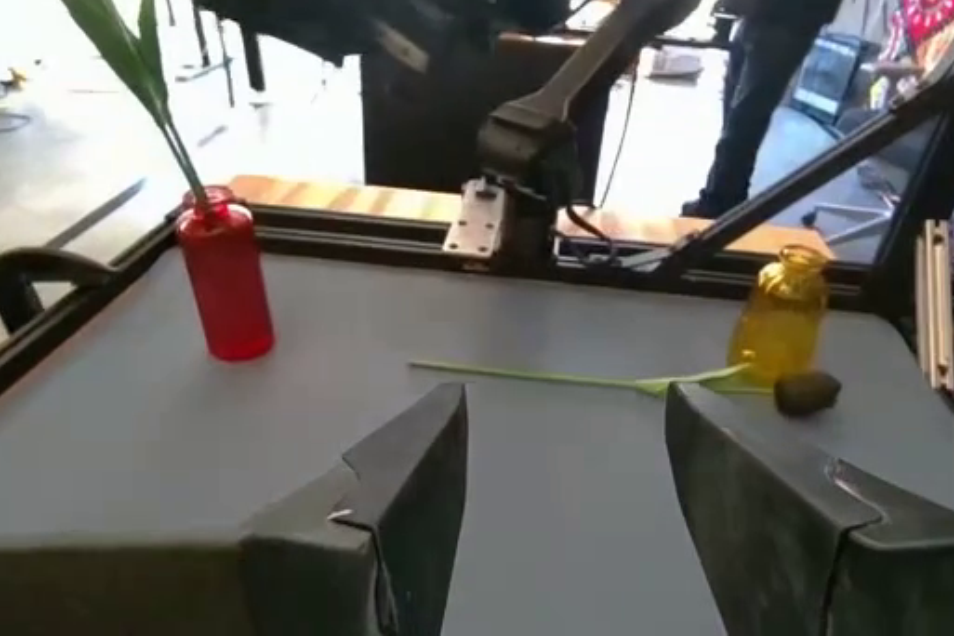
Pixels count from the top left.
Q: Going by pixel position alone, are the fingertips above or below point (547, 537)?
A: above
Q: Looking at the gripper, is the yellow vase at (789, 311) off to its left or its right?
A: right
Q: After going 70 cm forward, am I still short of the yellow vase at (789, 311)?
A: nope
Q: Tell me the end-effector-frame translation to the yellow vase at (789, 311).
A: 20.4 cm to the right; 10.7 cm down; 34.1 cm forward
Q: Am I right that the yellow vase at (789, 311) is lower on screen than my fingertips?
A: nope
